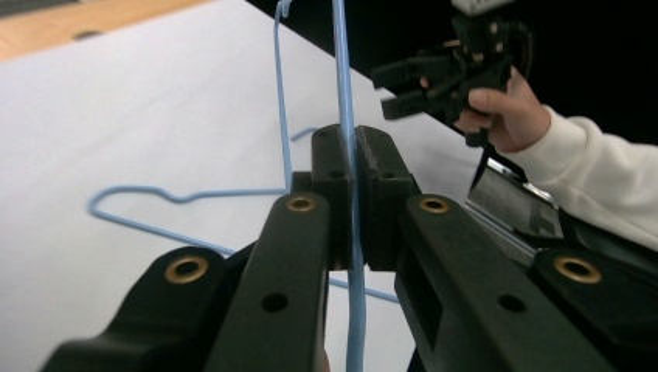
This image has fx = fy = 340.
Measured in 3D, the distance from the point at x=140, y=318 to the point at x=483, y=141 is 412 mm.
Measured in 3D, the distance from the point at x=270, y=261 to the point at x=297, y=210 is 18 mm.
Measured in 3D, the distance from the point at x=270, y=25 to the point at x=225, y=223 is 393 mm.
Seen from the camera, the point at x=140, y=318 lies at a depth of 51 mm.
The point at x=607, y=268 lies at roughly 62 mm from the camera.
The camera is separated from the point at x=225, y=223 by 315 mm.
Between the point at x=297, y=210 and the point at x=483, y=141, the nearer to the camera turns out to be the point at x=297, y=210.
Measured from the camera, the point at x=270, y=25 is 563 mm away.
